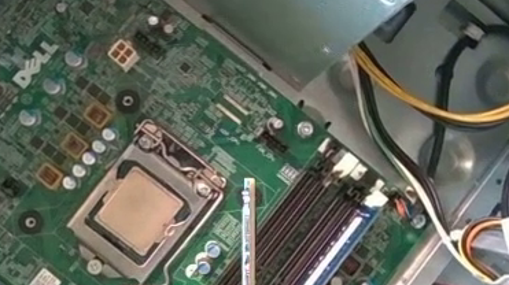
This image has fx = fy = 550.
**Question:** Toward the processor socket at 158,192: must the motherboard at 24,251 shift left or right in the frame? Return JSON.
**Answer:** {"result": "right"}

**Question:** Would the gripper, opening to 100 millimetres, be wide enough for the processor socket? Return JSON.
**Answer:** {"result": true}

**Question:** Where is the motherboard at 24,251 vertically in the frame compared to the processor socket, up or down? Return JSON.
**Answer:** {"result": "down"}

